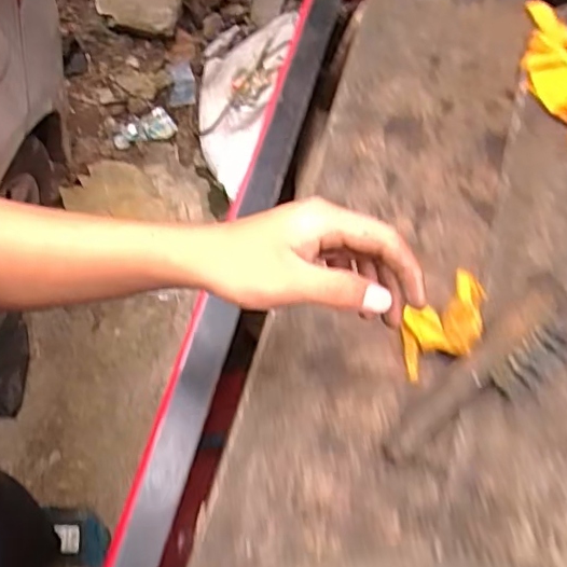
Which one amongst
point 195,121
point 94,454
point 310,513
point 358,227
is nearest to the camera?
point 358,227

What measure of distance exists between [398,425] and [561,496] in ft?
0.434

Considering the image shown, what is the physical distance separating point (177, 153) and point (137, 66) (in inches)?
11.77

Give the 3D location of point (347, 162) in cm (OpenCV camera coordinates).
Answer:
(5.5, -11.9, 61.0)

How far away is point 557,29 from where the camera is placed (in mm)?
674

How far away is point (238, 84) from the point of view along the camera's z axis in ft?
4.606

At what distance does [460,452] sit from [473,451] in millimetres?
11

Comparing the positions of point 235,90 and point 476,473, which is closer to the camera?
point 476,473

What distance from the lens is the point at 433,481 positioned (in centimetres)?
52.7

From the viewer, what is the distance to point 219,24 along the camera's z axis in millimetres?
1597

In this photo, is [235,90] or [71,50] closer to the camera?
[235,90]

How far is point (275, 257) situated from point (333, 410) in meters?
0.210

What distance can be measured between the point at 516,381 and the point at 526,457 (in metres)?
0.060

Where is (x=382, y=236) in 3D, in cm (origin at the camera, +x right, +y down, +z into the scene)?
(5.0, -2.7, 35.6)

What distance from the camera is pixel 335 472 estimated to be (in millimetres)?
511

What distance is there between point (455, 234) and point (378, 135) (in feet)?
0.388

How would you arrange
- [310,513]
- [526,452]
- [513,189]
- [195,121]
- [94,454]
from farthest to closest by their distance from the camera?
[195,121]
[94,454]
[513,189]
[526,452]
[310,513]

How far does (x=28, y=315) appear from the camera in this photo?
1.348m

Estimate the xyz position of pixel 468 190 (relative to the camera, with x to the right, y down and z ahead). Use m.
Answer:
(0.164, -0.091, 0.624)

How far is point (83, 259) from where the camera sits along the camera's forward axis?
37.5cm

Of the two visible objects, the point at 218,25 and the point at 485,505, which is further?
the point at 218,25

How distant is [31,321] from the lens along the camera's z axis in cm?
135.3

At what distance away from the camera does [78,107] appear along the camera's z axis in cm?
155.4
